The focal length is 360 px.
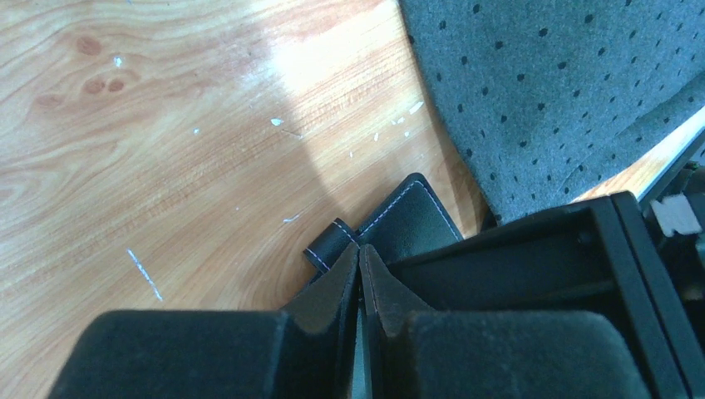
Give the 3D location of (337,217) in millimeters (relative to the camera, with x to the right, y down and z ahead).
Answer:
(-10, 6, 162)

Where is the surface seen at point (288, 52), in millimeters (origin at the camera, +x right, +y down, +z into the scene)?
(-26, -55, 131)

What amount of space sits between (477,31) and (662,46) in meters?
0.14

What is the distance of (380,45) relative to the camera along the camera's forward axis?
15.1 centimetres

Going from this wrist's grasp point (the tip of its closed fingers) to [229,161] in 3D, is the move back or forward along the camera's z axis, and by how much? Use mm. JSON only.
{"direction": "back", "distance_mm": 20}

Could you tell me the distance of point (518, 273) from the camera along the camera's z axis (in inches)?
4.50

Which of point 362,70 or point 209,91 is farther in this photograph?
point 362,70

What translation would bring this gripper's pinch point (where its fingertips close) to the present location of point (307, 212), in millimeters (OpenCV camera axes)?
(-21, -15, 4)

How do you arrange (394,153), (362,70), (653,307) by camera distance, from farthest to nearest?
(394,153), (362,70), (653,307)

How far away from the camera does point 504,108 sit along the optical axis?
0.652 feet

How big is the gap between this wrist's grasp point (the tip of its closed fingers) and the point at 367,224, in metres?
0.02

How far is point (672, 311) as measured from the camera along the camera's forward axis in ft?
0.28

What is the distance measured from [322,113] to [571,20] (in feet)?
0.43

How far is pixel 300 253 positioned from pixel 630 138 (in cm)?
26.0

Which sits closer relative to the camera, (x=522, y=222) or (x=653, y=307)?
(x=653, y=307)

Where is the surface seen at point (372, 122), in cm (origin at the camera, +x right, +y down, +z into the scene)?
(0.6, -3.6, 15.9)

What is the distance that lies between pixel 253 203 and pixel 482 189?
0.387 feet

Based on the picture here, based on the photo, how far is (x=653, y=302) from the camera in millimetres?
87

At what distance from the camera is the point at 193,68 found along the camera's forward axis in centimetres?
11.5

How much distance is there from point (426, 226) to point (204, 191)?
10.5 centimetres

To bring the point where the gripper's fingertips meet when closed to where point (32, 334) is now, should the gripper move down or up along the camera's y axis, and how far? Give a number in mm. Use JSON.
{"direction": "down", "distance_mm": 22}

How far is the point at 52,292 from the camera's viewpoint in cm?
10.9

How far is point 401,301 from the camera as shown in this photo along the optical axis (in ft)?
0.28

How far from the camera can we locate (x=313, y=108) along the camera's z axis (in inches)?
5.60

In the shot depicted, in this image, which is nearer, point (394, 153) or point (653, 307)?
point (653, 307)

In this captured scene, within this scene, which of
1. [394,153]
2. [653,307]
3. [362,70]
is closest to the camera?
[653,307]
